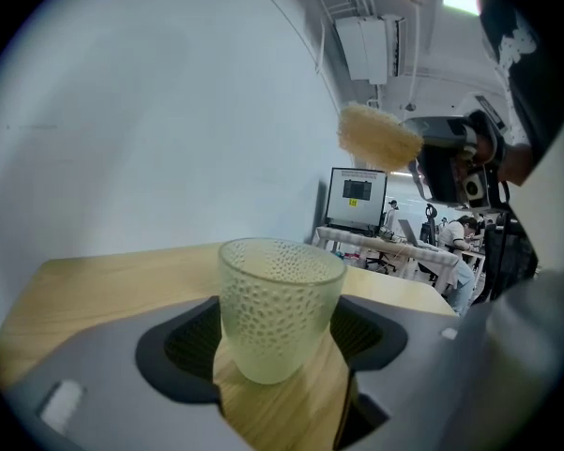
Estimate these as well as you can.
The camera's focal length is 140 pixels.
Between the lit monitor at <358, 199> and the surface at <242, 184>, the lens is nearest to the surface at <242, 184>.
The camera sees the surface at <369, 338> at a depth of seven centimetres.
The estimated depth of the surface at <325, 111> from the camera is one hundred three centimetres.
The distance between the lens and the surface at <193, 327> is seven centimetres.
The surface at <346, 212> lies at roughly one hundred one centimetres from the camera.
